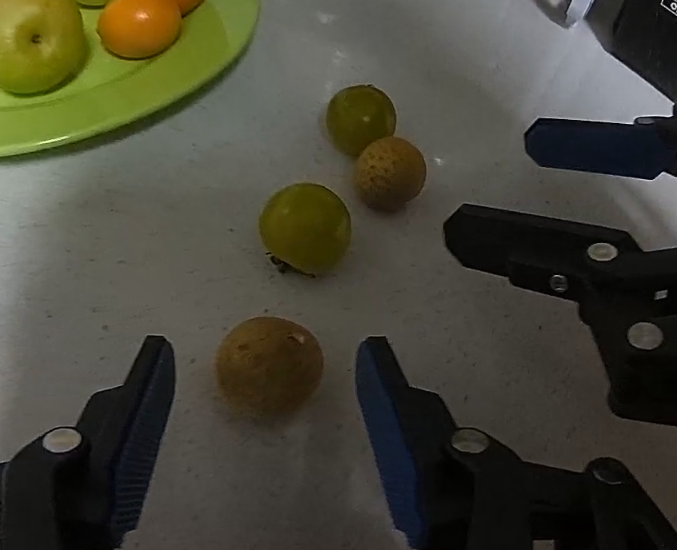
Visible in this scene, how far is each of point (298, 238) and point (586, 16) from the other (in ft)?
1.32

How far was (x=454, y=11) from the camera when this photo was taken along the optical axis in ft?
0.98

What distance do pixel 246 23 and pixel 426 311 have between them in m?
0.15

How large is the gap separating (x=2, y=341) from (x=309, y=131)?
14.6 centimetres

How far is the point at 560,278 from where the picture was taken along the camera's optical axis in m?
0.11

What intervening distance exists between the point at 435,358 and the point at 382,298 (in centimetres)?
2.7

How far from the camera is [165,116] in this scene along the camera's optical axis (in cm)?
18.9

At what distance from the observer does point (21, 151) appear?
142 mm

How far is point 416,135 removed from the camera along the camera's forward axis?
0.708ft

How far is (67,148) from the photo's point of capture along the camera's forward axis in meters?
0.17

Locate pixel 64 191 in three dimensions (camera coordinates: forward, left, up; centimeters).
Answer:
(15.9, 10.0, 2.9)

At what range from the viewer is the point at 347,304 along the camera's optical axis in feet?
0.53

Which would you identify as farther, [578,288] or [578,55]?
[578,55]

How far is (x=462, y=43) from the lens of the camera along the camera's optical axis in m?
0.28

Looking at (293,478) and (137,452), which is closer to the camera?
(137,452)

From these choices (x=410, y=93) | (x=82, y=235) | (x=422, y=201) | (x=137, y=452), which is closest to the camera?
(x=137, y=452)

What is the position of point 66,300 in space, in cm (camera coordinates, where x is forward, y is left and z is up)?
(13.9, 8.5, -1.0)

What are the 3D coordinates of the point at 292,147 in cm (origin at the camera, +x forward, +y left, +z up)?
(19.5, 1.8, 5.2)

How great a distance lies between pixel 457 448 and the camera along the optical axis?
78 millimetres

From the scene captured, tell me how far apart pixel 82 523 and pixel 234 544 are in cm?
6.8

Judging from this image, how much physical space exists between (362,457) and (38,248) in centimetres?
12.6

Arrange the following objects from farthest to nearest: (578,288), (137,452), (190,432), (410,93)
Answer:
(410,93) > (190,432) > (578,288) > (137,452)

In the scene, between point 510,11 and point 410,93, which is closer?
point 410,93
